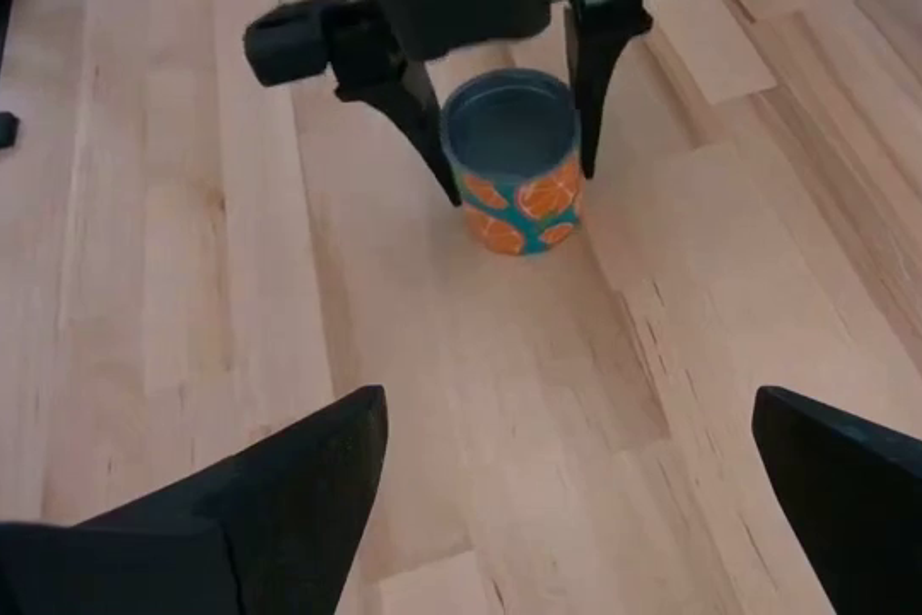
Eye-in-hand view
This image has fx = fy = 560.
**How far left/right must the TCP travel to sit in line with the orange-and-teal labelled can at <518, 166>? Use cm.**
left: 1.6cm

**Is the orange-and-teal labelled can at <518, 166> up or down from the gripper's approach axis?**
up

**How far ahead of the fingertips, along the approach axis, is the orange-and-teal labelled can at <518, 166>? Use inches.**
~5.9in

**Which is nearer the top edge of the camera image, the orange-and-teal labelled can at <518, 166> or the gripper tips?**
the orange-and-teal labelled can at <518, 166>

